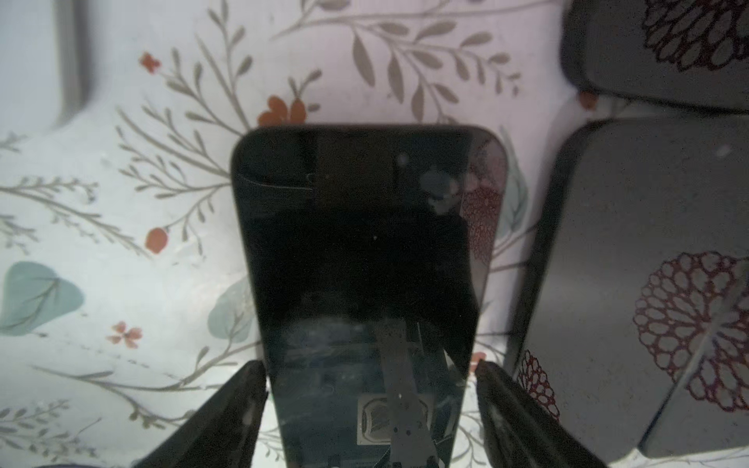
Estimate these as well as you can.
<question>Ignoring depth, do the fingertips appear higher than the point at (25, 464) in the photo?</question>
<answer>Yes.</answer>
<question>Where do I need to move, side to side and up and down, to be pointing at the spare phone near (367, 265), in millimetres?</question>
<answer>0 mm to the left and 44 mm up.</answer>
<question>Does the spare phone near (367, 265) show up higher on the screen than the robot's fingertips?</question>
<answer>Yes.</answer>
